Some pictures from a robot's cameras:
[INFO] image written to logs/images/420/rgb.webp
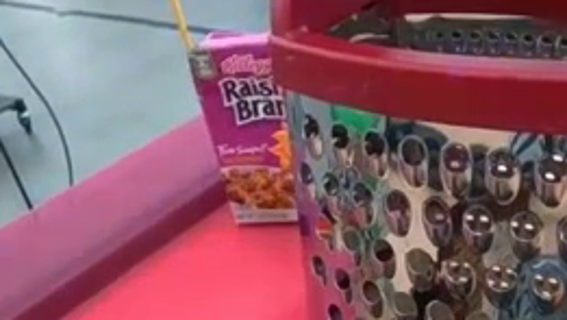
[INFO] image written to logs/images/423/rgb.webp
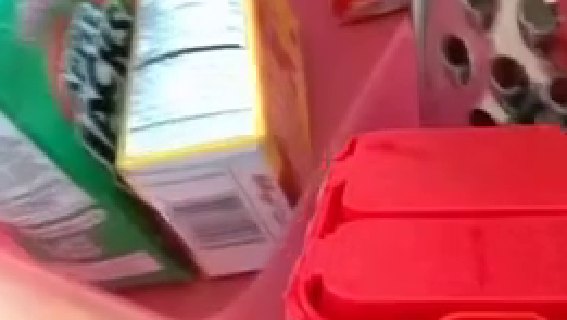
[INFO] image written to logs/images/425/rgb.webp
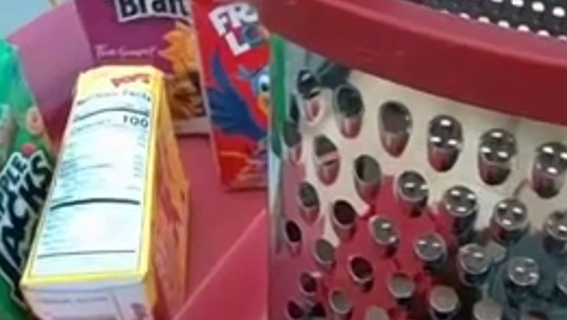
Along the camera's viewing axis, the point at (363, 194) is 0.179 m out.
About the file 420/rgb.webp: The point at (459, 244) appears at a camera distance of 0.191 m.
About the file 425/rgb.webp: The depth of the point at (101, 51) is 0.393 m.
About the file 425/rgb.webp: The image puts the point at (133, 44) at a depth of 0.389 m.
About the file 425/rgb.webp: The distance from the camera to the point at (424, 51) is 0.145 m.
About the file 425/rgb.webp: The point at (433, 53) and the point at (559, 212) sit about 0.049 m from each other.
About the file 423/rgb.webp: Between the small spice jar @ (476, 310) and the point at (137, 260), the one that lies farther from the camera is the point at (137, 260).
